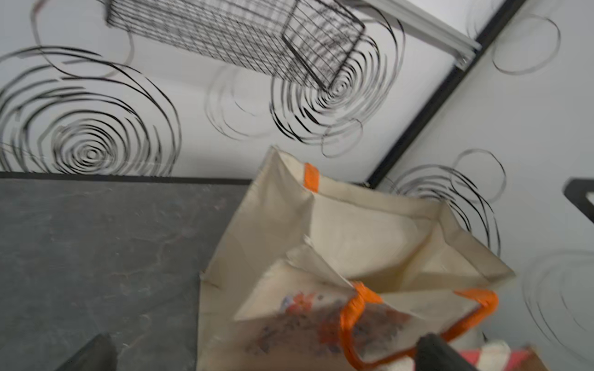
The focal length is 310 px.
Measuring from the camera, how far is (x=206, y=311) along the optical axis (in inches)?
16.88

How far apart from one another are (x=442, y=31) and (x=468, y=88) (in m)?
0.207

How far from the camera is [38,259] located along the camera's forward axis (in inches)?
14.72

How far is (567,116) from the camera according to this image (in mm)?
668

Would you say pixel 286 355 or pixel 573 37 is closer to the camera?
pixel 286 355

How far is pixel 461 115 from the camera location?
81.5 cm

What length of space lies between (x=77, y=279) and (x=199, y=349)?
18.1 centimetres

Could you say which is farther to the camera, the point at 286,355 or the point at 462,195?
the point at 462,195

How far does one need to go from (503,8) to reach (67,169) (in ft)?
3.103

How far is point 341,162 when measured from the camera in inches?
34.19

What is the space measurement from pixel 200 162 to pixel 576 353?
2.641 ft

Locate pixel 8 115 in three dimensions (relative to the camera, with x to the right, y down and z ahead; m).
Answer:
(-0.425, -0.096, 0.408)

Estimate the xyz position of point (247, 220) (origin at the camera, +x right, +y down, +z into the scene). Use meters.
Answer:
(-0.064, 0.041, 0.386)

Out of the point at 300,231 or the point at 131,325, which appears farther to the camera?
the point at 131,325

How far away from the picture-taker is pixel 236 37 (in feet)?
1.632

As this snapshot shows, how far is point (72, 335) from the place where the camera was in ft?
1.121

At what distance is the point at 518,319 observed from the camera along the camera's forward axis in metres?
0.722

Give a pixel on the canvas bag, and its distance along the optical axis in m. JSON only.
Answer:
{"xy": [358, 233], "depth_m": 0.475}
